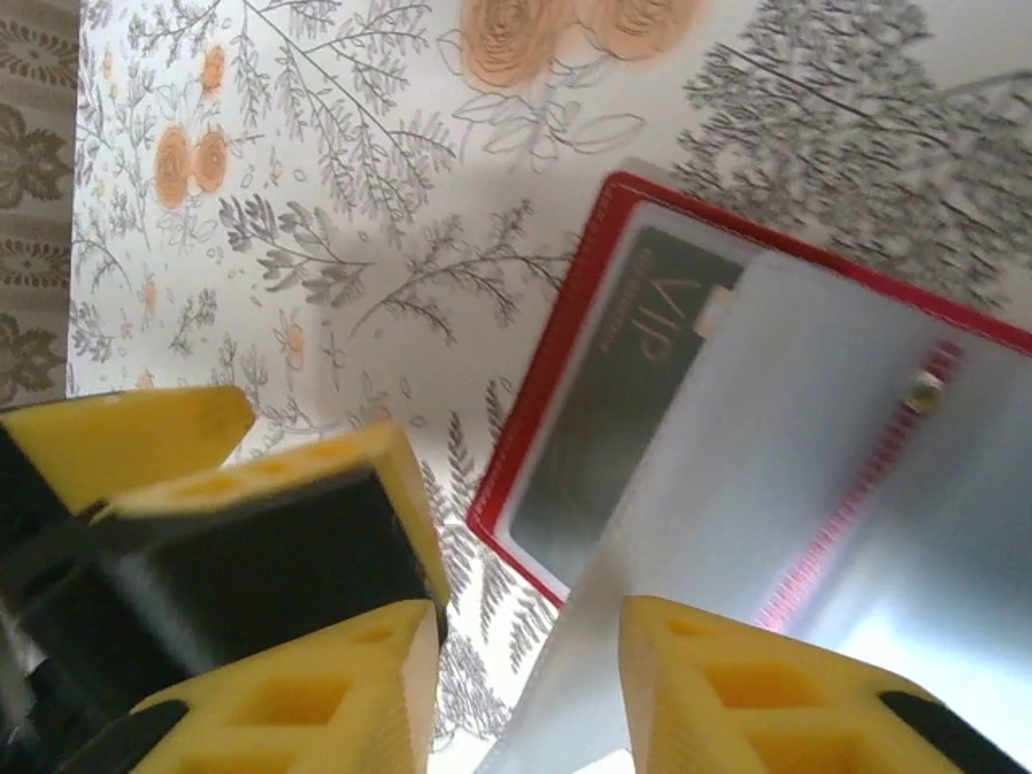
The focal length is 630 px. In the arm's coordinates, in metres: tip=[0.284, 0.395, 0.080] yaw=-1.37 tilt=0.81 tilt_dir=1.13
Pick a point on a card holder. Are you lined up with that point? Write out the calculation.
Card holder: pixel (782, 407)
Going straight down, the gripper lands at: (695, 549)
Gap right in the picture ≈ 0.020 m
Gap up in the picture ≈ 0.031 m
Picture right, in the arm's axes = (cos(yaw), sin(yaw)) = (cos(-1.37), sin(-1.37)) = (0.199, -0.980)
Picture up, in the arm's axes = (-sin(yaw), cos(yaw)) = (0.980, 0.199)
Move = gap right × picture right + gap up × picture up = 0.020 × (0.199, -0.980) + 0.031 × (0.980, 0.199) = (0.034, -0.013) m
Goal = tip + move = (0.284, 0.395) + (0.034, -0.013) = (0.318, 0.382) m
Distance to move = √(0.034² + (-0.013)²) = 0.036 m
Lined up (within 0.02 m)? 0.036 ≥ 0.02, so no
